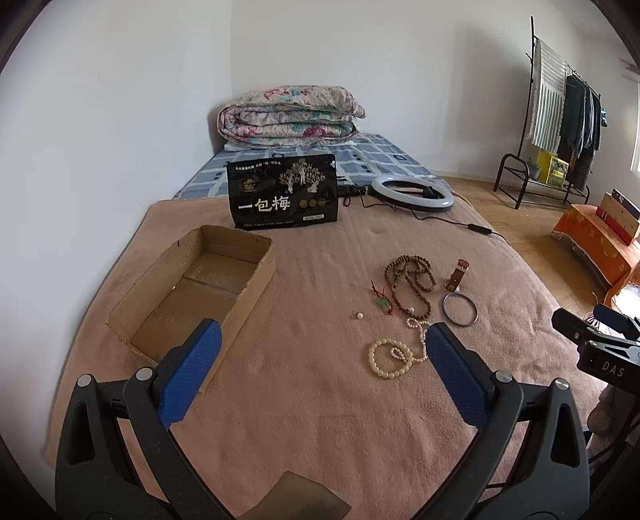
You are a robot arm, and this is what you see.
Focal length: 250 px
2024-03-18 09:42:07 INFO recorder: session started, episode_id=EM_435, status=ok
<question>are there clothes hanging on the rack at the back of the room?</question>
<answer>yes, there are clothes hanging on the black rack.</answer>
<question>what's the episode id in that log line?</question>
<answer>EM_435</answer>
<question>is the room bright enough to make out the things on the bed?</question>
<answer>yes, the room is brightly lit and the things on the bed are easy to make out.</answer>
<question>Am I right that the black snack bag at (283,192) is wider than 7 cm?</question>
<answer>yes</answer>
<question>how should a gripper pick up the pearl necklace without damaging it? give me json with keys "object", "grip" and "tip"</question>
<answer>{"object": "pearl necklace", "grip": "light pinch", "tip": "lift slowly and don't tug on the strand"}</answer>
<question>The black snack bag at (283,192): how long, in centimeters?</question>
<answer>~23.7 cm</answer>
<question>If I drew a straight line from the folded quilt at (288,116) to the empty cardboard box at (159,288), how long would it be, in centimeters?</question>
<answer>~104.3 cm</answer>
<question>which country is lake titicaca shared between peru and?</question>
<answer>lake titicaca is shared between peru and bolivia.</answer>
